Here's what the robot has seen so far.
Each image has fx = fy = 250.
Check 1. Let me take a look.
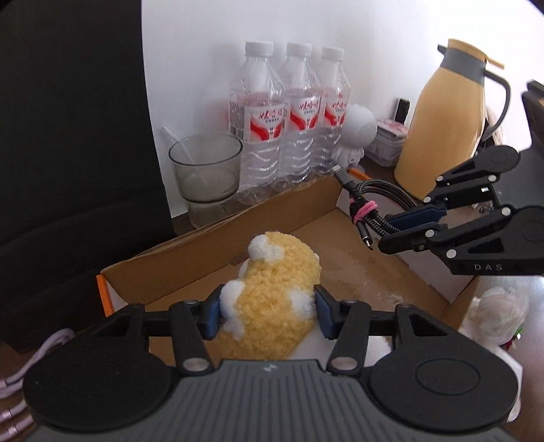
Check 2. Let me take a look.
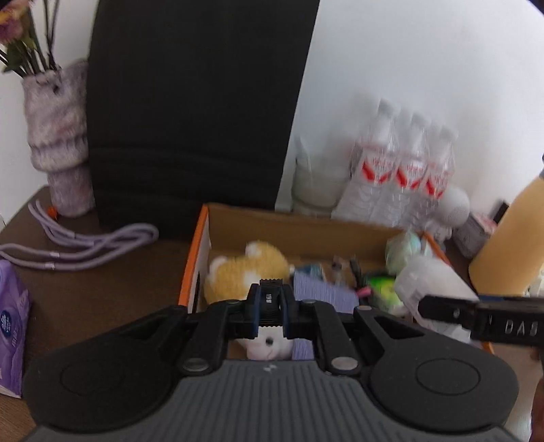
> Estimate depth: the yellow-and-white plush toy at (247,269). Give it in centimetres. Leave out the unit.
24.5
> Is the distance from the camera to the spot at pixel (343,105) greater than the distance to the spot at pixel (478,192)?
no
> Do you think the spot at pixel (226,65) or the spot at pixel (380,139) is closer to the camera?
spot at pixel (226,65)
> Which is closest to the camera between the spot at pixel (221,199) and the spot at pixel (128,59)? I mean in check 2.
spot at pixel (128,59)
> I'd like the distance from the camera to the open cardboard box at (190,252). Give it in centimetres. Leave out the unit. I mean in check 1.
23.5
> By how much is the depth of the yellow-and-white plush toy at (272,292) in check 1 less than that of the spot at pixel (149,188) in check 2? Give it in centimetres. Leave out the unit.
16.1
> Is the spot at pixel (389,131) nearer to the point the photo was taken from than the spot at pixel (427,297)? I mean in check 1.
no
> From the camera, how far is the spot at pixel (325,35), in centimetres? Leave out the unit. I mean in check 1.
29.9
